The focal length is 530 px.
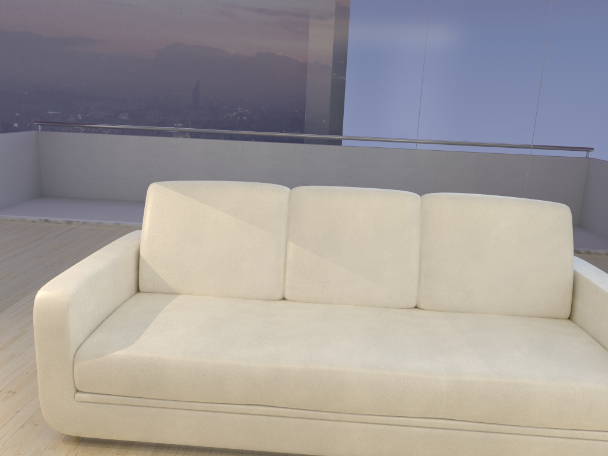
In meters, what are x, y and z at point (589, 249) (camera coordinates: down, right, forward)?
(0.19, 2.59, 4.77)

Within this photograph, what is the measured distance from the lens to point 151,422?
1814mm

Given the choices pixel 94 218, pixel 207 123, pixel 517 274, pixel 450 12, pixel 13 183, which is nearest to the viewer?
pixel 517 274

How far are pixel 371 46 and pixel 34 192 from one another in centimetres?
408

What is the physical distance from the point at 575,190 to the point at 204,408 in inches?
161

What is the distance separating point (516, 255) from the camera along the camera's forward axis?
220 cm

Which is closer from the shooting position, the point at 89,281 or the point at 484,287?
the point at 89,281

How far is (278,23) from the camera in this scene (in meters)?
10.3

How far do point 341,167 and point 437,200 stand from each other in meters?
2.51

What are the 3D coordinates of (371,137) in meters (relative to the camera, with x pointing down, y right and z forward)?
(-0.80, 0.60, 4.66)

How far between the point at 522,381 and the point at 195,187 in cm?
150

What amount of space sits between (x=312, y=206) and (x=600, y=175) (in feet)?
11.5

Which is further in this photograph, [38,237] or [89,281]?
[38,237]

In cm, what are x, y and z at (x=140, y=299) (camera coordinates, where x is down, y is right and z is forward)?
(30, -69, 222)

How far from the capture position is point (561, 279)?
7.20 ft

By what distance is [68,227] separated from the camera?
488 cm

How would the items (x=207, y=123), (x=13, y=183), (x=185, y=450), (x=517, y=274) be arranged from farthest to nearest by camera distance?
(x=207, y=123) > (x=13, y=183) > (x=517, y=274) > (x=185, y=450)

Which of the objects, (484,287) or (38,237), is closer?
(484,287)

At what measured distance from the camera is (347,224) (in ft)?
7.38

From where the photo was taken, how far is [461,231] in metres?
2.23

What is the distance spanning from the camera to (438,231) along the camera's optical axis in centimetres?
224

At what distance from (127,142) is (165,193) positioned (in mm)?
3934

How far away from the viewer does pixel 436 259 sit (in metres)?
2.23
